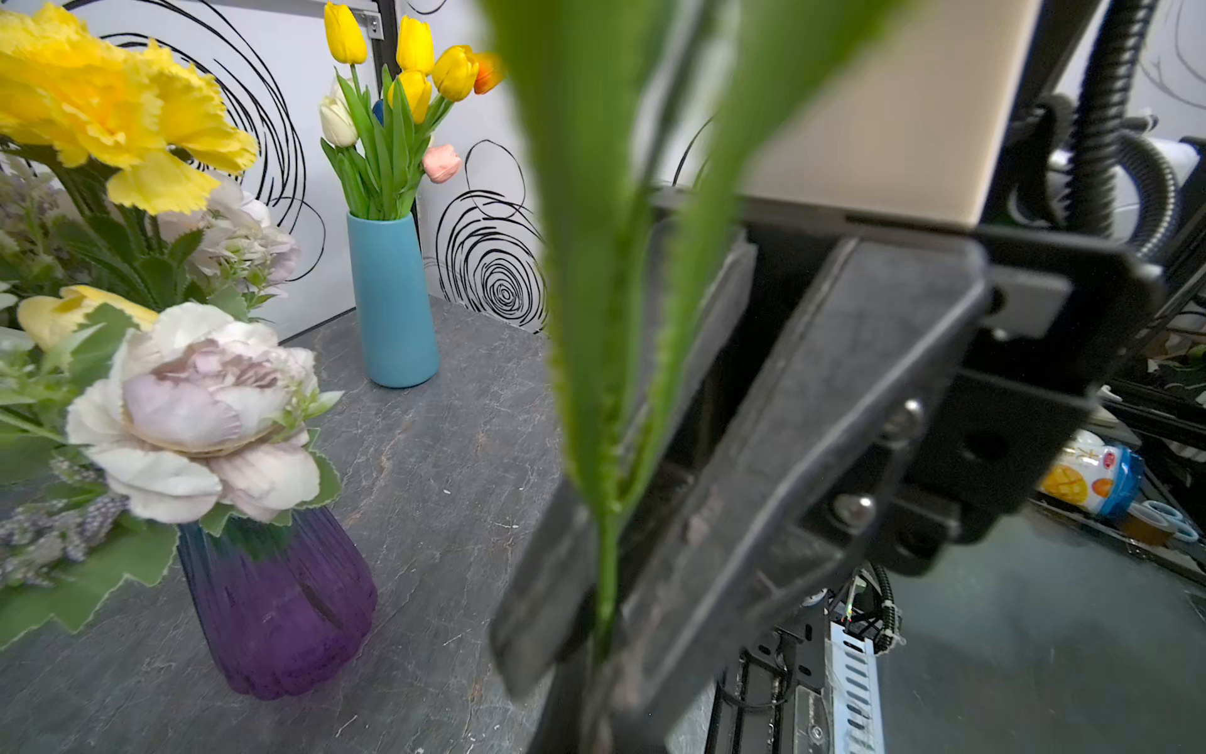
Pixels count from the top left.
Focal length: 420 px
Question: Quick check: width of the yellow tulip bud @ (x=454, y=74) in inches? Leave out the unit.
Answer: 1.6

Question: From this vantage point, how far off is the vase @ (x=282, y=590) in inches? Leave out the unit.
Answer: 10.7

